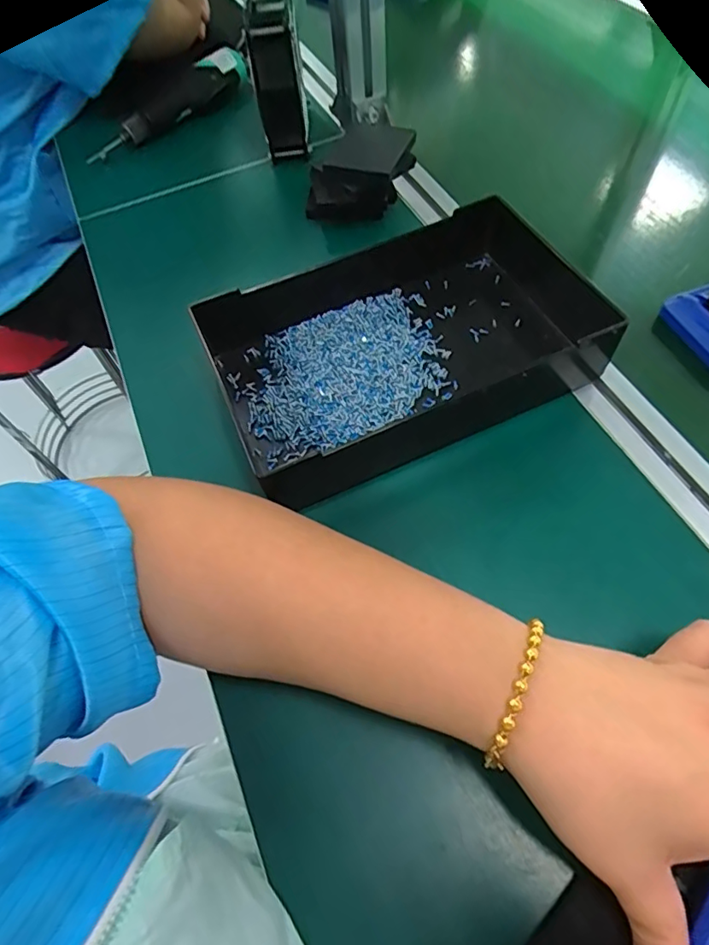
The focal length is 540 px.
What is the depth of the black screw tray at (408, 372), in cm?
38.6
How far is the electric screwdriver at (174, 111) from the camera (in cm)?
63.7
